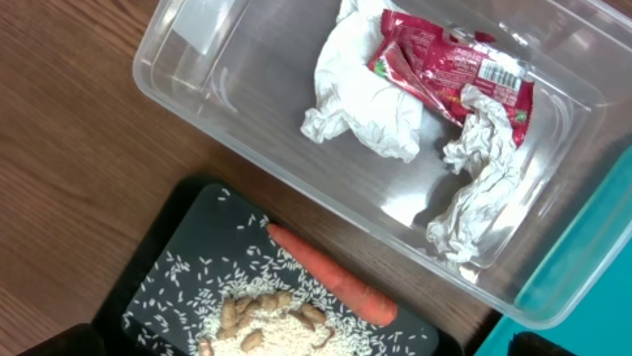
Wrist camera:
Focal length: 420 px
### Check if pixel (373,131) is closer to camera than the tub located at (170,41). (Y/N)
N.

